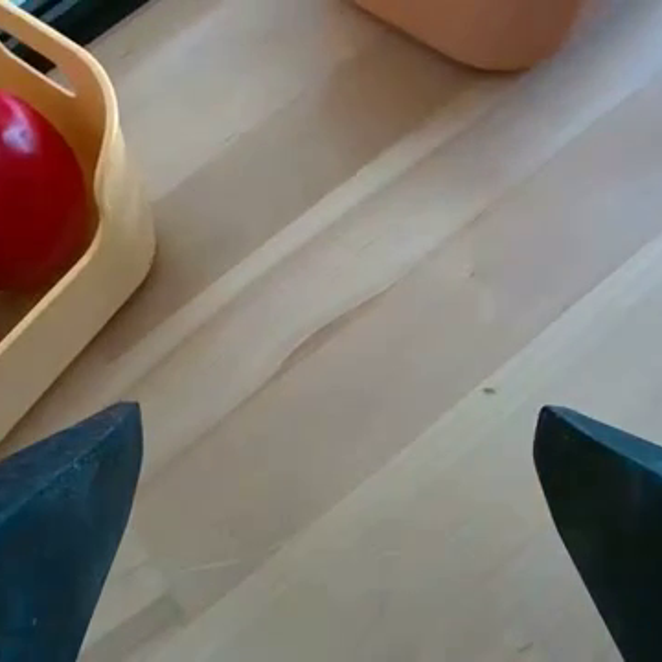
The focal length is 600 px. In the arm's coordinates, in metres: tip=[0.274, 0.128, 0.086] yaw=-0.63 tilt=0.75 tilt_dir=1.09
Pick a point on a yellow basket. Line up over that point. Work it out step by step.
Yellow basket: pixel (8, 383)
Where the gripper would land: (345, 503)
Error right in the image ≈ -0.106 m
Error up in the image ≈ 0.034 m
Image right, in the arm's axes = (cos(yaw), sin(yaw)) = (cos(-0.63), sin(-0.63)) = (0.808, -0.589)
Image up, in the arm's axes = (-sin(yaw), cos(yaw)) = (0.589, 0.808)
Move = error right × image right + error up × image up = -0.106 × (0.808, -0.589) + 0.034 × (0.589, 0.808) = (-0.066, 0.090) m
Goal = tip + move = (0.274, 0.128) + (-0.066, 0.090) = (0.208, 0.218) m
Length of the move = √((-0.066)² + 0.090²) = 0.112 m
Lined up already (within 0.02 m)? 0.112 ≥ 0.02, so no
